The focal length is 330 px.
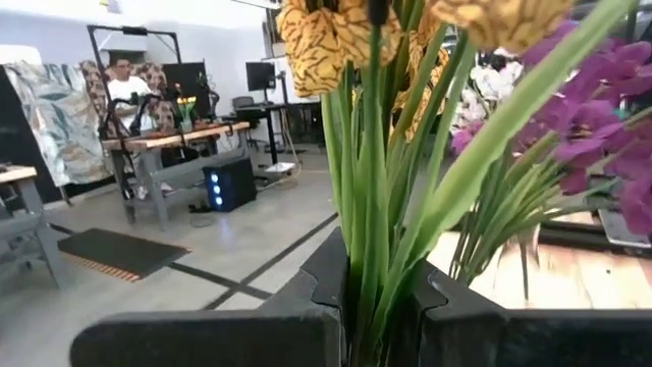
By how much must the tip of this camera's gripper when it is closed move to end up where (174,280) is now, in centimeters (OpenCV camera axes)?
(-107.3, 62.9, 214.8)

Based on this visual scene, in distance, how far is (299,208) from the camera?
3427mm

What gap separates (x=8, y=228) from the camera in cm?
206.5

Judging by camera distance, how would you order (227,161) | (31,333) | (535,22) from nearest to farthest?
(535,22)
(31,333)
(227,161)

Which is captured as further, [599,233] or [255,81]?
[255,81]

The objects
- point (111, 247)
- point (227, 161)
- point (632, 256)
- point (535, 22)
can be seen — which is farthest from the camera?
point (227, 161)

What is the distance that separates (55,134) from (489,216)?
5403 mm

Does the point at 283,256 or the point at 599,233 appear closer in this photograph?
the point at 599,233

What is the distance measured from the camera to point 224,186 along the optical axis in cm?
340.4

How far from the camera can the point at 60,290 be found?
2251mm

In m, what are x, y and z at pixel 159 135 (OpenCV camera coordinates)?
(-1.620, -0.493, 3.130)

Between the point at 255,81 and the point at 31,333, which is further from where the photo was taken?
the point at 255,81

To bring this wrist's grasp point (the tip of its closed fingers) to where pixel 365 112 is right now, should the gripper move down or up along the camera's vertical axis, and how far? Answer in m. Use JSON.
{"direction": "up", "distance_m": 0.035}

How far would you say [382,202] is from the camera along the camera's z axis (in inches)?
2.89

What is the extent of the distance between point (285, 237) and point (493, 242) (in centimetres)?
263.6

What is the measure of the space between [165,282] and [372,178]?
2.528m

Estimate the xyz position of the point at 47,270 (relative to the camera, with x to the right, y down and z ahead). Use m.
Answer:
(-2.193, 0.653, 2.537)

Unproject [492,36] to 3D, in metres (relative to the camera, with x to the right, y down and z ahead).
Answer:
(0.032, -0.029, 0.064)

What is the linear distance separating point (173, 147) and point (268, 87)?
129.1 cm

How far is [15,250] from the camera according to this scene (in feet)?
7.958

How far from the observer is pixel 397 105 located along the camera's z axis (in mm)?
73

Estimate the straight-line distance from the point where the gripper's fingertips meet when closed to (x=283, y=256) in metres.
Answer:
2.444

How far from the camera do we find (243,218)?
10.813 ft

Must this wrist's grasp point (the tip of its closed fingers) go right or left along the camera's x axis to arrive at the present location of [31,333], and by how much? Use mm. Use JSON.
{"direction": "left", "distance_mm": 1686}

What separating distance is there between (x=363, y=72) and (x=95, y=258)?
10.768 feet

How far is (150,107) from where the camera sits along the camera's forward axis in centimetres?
327.4

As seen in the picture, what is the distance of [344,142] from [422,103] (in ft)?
0.063
